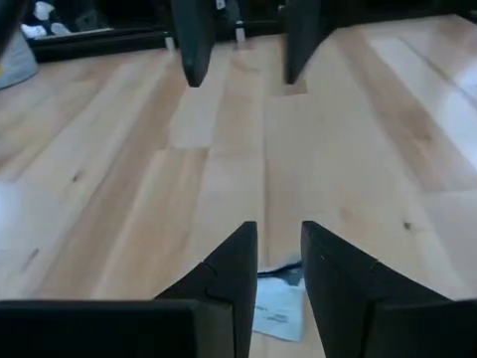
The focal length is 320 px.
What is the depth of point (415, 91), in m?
0.291
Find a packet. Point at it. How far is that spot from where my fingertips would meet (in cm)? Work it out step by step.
Where the fingertips would meet: at (281, 238), depth ~ 11.0 cm
Packet: at (278, 304), depth ~ 14.6 cm
Ahead = object depth - fingertip depth = 14.6 - 11.0 = 3.6 cm
Right of the fingertips ~ 0.2 cm
Down from the fingertips ~ 3.7 cm
Total distance = sqrt(ahead**2 + right**2 + down**2) = sqrt(3.6**2 + 0.2**2 + 3.7**2) = 5.2 cm
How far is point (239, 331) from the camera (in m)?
0.065
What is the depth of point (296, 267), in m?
0.162
